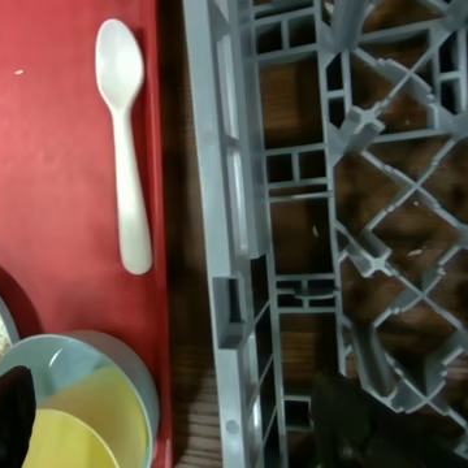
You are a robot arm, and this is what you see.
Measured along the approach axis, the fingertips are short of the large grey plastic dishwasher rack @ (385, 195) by 0.145 meters.
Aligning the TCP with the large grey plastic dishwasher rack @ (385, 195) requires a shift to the right.
